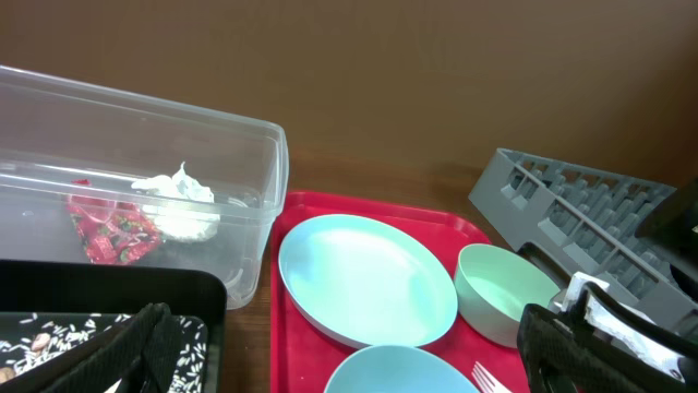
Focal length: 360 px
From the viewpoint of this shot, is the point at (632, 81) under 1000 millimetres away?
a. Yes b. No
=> a
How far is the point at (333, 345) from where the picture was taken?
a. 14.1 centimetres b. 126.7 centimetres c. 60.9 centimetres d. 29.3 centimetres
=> d
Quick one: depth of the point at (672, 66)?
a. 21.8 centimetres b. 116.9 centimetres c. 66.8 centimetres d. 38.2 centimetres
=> c
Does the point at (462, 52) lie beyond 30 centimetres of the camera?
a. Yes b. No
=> a
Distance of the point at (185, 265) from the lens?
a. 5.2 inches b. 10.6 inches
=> b
